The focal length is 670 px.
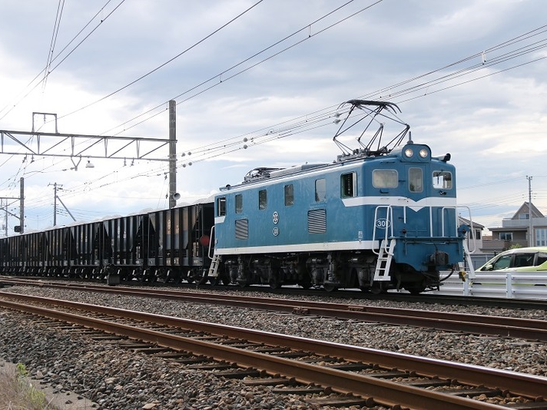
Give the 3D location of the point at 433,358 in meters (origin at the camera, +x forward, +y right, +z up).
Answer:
(7.48, 1.80, -1.73)

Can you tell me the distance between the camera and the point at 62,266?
4084 cm

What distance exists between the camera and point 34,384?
7.48 m

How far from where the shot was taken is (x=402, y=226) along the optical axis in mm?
16594

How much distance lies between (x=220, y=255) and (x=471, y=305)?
10561mm

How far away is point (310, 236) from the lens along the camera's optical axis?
59.6 feet

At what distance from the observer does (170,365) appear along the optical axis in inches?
316

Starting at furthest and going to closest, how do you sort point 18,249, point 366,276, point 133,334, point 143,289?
point 18,249, point 143,289, point 366,276, point 133,334

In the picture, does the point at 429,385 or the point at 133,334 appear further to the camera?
the point at 133,334

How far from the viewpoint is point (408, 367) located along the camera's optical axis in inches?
281

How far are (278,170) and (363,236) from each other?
6018 mm

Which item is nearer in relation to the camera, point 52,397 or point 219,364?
point 52,397

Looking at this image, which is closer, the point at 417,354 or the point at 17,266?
the point at 417,354

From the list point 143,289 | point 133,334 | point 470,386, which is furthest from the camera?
point 143,289

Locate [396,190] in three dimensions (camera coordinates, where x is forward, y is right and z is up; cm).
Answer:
(1672, 307, 38)

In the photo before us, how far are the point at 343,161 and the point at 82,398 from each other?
11.9m

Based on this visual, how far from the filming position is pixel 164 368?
7.84 metres

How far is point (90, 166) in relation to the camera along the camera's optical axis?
31844mm

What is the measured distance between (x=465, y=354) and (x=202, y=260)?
17.2 m

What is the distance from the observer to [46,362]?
889cm

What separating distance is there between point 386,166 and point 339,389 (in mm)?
10848

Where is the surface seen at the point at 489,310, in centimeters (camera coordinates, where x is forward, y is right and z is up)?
(1355, 439, -215)

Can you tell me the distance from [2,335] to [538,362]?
883cm
